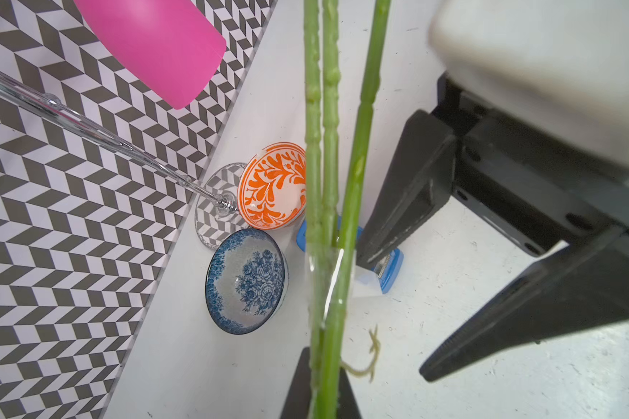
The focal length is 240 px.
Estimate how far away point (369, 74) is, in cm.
7.0
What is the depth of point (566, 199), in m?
0.076
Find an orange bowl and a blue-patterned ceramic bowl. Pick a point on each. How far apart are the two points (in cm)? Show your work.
Orange bowl: pixel (271, 197), depth ≈ 35.5 cm
Blue-patterned ceramic bowl: pixel (247, 278), depth ≈ 34.4 cm
Difference across the image ≈ 11.4 cm
Depth difference = 35.5 - 34.4 = 1.1 cm
Straight-line distance = √(difference across the image² + depth difference²) = √(11.4² + 1.1²) = 11.5 cm
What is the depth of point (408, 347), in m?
0.254
